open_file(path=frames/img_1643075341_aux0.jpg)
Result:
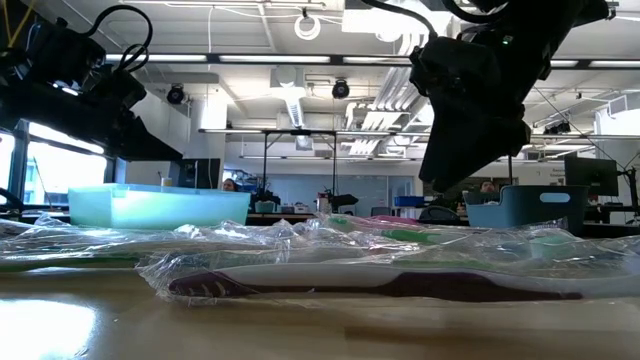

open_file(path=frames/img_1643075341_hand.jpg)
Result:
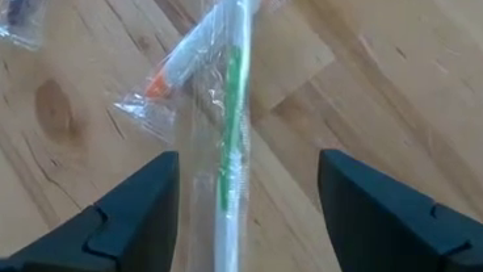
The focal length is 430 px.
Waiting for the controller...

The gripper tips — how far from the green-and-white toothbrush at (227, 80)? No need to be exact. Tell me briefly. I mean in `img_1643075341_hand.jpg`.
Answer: Around 7 cm, I'd say.
